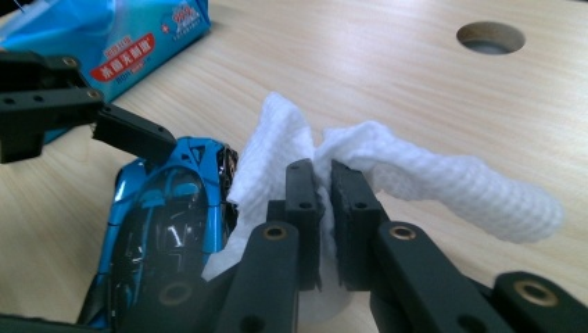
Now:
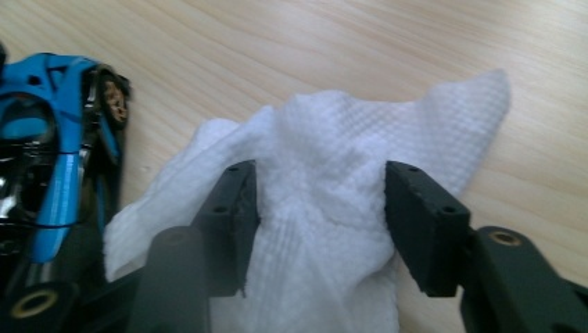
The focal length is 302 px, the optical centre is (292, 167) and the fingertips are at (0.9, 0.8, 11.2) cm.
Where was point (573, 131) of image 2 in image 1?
out of view
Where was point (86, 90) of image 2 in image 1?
[220, 164]
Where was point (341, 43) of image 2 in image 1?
[390, 118]
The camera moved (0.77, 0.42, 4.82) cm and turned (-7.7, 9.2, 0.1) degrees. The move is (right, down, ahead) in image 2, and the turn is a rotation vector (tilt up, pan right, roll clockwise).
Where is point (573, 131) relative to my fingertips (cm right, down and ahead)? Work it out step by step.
Match in image 1: out of view, so can't triangulate
Depth by eye: about 13.0 cm
Right of the camera = (x - centre x) * depth / focal length = (573 - 292) * 13.0 / 302 = 12.1 cm
Down from the camera = (y - centre y) * depth / focal length = (131 - 167) * 13.0 / 302 = -1.5 cm
From the fingertips = (right, down, depth) - fingertips = (12.1, -1.5, 13.0) - (0.9, 0.8, 11.2) = (11.2, -2.3, 1.8) cm
Between the fingers? no
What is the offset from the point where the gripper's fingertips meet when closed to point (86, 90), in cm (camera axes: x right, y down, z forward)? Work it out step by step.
Match in image 1: (220, 164)
Lens distortion: small
Corrected for the turn = (220, 164) rotated by (7.7, -9.2, -0.1) degrees = (165, 122)
Shift in x = 165 - 86 = 79 px
Pixels from centre = 165 - 292 = -127 px
Depth = (focal length * move right - pixels from centre * move ahead) / shift = (302 * 0.77 - (-127) * 4.82) / 79 = (232.54 - (-612.14)) / 79 = 844.68 / 79 = 10.7 cm
Right of the camera = (x - centre x) * depth / focal length = (86 - 292) * 10.7 / 302 = -7.3 cm
Down from the camera = (y - centre y) * depth / focal length = (90 - 167) * 10.7 / 302 = -2.7 cm
From the fingertips = (right, down, depth) - fingertips = (-7.3, -2.7, 10.7) - (0.9, 0.8, 11.2) = (-8.2, -3.5, -0.5) cm
Between the fingers? no
